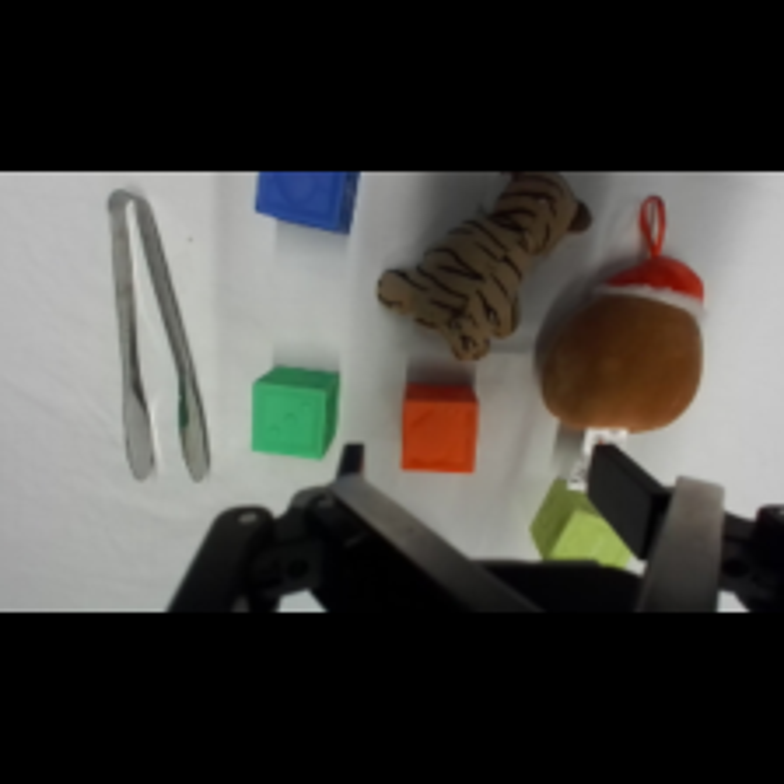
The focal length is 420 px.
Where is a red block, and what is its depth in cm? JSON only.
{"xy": [439, 428], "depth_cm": 30.9}
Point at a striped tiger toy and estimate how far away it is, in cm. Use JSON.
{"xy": [481, 271], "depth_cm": 26.3}
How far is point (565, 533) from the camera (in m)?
0.331
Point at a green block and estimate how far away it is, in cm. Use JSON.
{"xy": [295, 411], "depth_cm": 31.4}
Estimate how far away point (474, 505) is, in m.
0.381
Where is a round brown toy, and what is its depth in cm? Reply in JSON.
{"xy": [621, 351], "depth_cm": 27.5}
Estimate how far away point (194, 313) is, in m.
0.349
